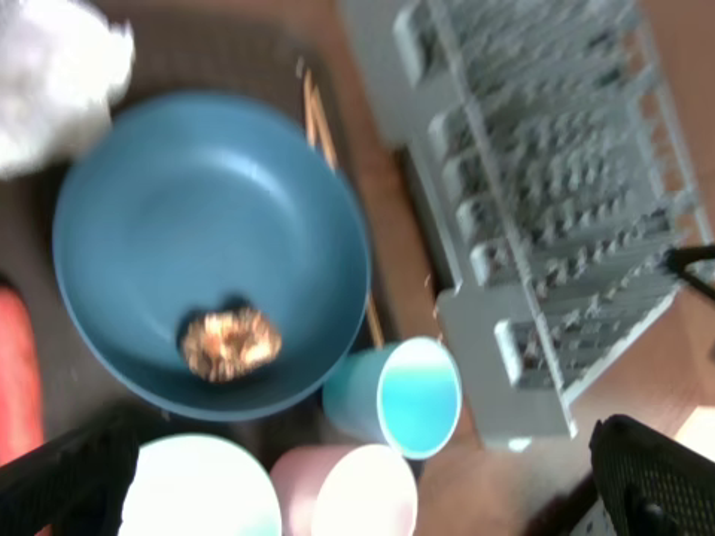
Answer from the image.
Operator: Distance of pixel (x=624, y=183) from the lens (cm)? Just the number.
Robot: 70.8
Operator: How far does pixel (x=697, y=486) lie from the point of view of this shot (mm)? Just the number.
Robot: 67
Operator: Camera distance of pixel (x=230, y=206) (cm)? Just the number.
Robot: 35.6
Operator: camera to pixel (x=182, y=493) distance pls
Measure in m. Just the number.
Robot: 0.284
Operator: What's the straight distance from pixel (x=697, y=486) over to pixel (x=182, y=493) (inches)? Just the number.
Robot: 11.1
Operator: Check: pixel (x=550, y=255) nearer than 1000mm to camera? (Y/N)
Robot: Y
